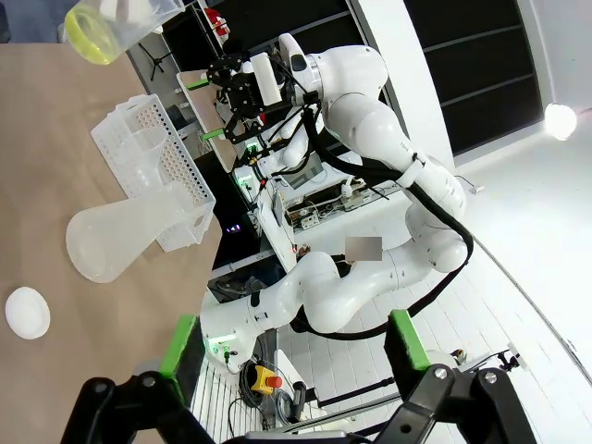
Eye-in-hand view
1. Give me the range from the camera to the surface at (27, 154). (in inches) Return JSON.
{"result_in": 12.8}
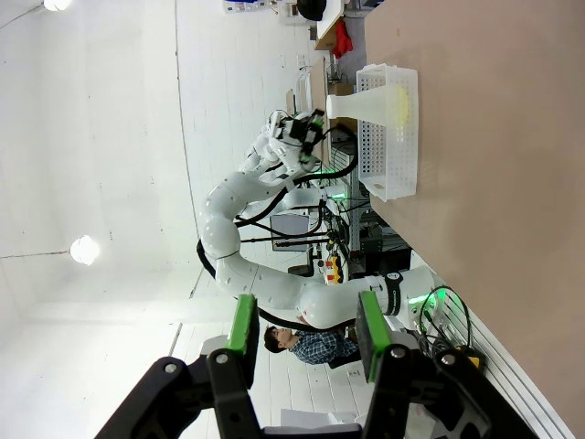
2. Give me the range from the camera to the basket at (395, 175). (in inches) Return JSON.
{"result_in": 26.6}
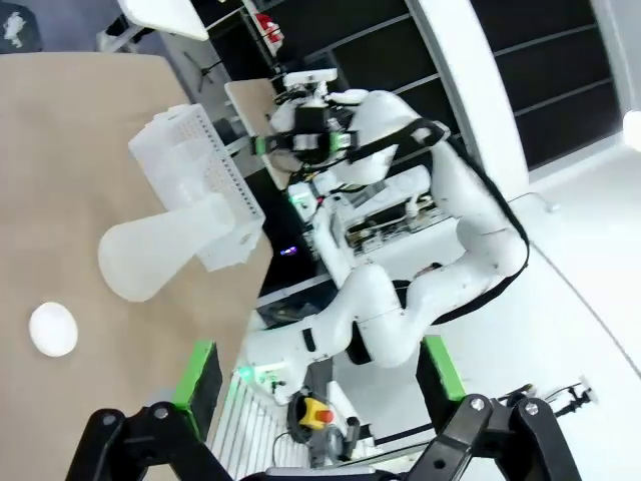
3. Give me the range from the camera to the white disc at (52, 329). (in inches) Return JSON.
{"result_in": 10.9}
